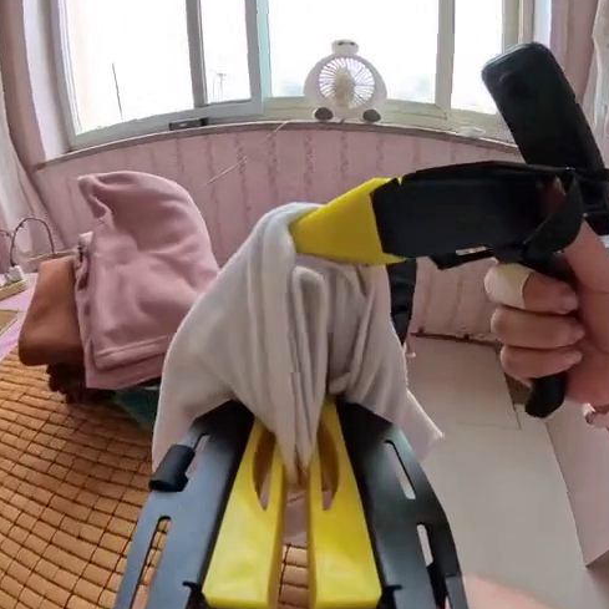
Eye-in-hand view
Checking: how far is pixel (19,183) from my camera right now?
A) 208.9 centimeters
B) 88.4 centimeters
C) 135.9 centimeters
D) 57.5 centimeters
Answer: C)
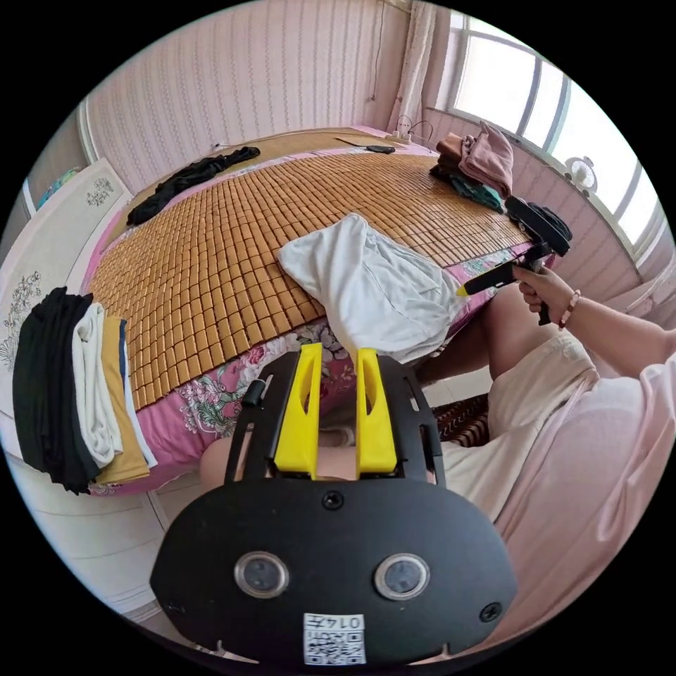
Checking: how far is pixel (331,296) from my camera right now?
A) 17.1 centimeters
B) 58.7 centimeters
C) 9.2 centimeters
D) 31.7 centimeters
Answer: D)
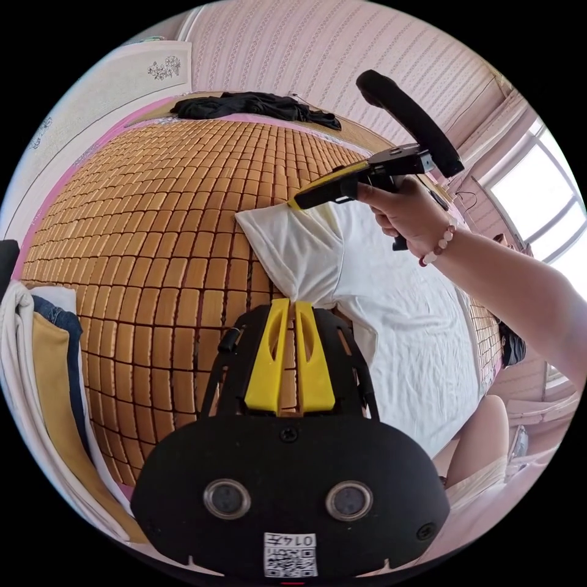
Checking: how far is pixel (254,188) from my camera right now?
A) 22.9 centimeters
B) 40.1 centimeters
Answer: A)
